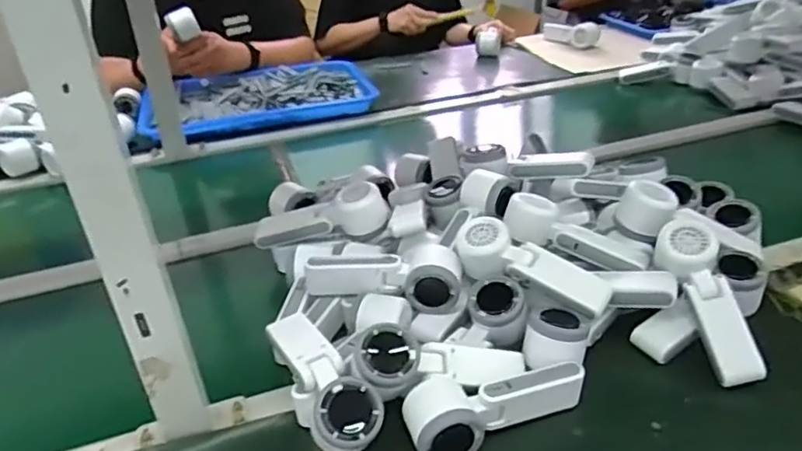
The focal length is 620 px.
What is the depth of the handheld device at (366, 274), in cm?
68.2
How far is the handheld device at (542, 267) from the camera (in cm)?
63.8
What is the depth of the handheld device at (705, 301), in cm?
61.3
